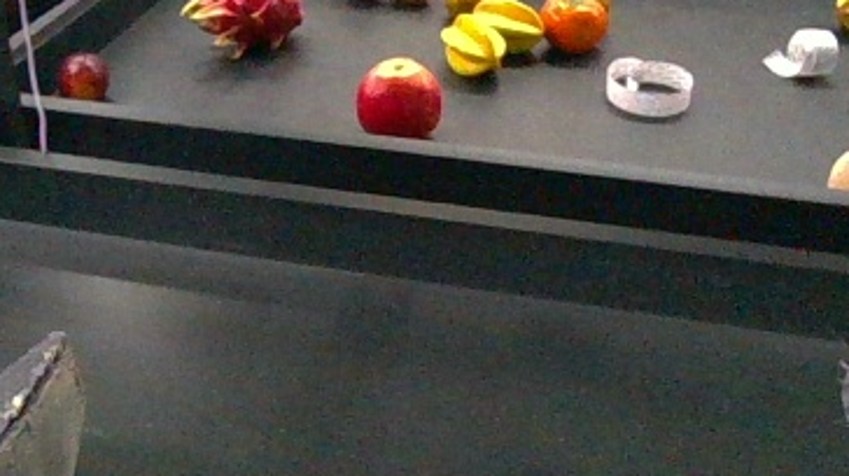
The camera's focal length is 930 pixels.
quick one: does the red apple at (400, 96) move right or left to get to the tape roll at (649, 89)?
=> right
Can you confirm whether the tape roll is wider than 20 cm? Reply YES or NO.
=> NO
